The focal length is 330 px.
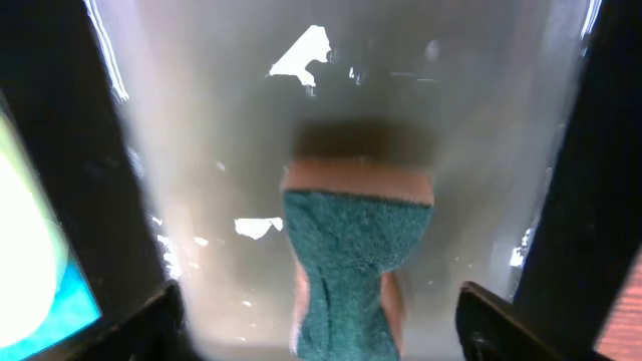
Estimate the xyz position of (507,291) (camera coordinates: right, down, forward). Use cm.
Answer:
(9.0, 5.3, 15.4)

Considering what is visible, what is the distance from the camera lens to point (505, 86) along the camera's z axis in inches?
4.51

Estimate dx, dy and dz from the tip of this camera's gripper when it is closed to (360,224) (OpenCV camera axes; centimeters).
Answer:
(1.5, -1.9, 1.8)

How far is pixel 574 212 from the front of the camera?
0.12 m

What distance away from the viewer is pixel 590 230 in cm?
10.9

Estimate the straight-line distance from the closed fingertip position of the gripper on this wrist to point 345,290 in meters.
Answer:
0.03

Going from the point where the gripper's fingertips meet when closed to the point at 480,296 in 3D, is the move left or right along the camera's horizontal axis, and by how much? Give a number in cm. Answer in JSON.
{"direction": "right", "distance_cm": 4.1}

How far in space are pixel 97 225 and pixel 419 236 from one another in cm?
12.3

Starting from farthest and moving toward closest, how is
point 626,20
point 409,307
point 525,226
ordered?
point 409,307 → point 525,226 → point 626,20

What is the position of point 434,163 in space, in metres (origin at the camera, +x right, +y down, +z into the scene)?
(0.047, -0.006, 0.130)

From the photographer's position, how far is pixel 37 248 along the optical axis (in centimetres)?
15.8

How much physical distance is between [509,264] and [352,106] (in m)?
0.10

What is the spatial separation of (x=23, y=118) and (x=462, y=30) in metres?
0.14

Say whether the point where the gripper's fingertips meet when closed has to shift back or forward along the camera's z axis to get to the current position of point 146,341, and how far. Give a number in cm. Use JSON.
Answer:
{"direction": "back", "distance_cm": 1.9}

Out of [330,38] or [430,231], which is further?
[430,231]

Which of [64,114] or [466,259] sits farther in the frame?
[466,259]

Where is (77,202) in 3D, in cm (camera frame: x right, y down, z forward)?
(-8.7, 0.8, 11.7)

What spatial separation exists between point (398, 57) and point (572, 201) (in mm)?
81

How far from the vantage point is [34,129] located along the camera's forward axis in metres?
0.10

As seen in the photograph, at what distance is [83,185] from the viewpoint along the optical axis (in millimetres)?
118

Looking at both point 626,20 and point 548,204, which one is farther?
point 548,204

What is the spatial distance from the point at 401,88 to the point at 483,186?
2.08 inches

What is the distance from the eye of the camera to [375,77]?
118mm

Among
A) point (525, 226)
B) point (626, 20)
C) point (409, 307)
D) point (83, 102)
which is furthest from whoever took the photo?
point (409, 307)

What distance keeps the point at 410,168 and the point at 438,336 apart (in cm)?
10.0

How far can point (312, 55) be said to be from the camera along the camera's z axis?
0.381 feet

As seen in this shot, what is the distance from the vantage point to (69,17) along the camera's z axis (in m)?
0.11
